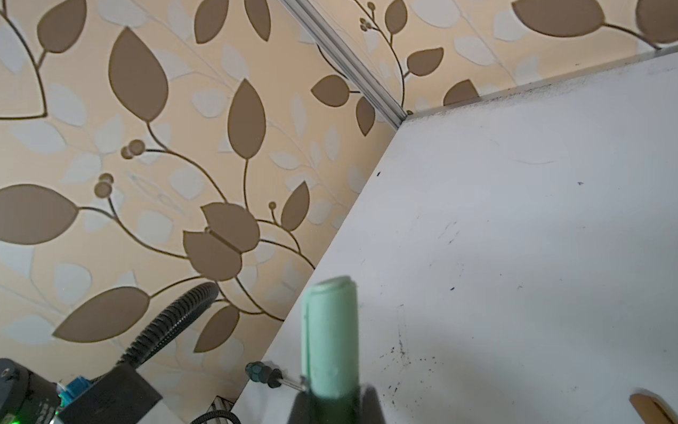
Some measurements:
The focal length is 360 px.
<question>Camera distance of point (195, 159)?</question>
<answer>The estimated depth of point (195, 159) from the camera is 708 millimeters.</answer>
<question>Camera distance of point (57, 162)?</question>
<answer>The estimated depth of point (57, 162) from the camera is 604 millimeters.</answer>
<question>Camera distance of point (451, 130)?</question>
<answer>The estimated depth of point (451, 130) from the camera is 676 millimeters.</answer>
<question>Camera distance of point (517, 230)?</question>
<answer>The estimated depth of point (517, 230) from the camera is 442 millimeters.</answer>
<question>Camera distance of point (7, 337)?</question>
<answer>The estimated depth of point (7, 337) from the camera is 588 millimeters.</answer>
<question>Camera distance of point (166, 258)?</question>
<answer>The estimated depth of point (166, 258) from the camera is 695 millimeters.</answer>
